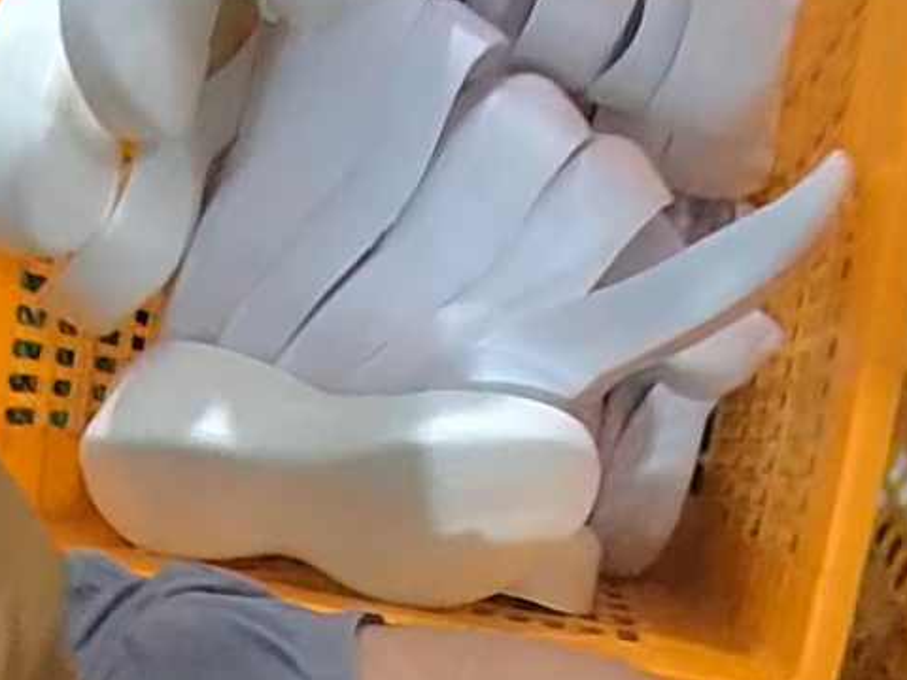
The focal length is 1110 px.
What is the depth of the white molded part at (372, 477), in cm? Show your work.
Edge pixels: (81, 447), (592, 533)
Physical size ≈ 27.1 cm
Size in pixels = sqrt((592 - 81)^2 + (533 - 447)^2) = 518 px
Distance = focal length * physical size / size in pixels = 1110 * 27.1 / 518 = 58.1 cm
